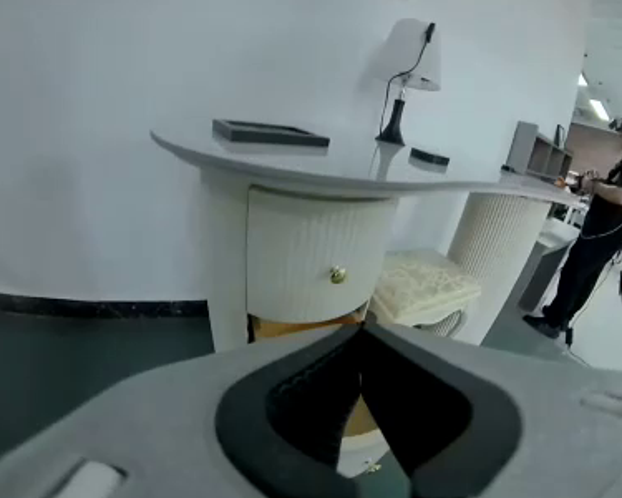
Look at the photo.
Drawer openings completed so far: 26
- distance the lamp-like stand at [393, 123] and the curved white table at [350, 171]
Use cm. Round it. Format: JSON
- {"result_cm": 55}
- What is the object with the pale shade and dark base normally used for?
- giving light
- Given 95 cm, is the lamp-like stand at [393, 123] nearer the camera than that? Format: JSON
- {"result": true}
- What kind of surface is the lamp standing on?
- a white tabletop
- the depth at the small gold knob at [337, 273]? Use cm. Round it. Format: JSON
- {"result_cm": 37}
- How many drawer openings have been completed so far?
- 26 drawer openings
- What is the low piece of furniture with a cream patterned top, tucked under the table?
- a stool
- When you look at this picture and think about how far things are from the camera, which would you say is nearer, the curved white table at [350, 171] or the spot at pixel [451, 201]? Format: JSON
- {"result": "curved white table at [350, 171]"}
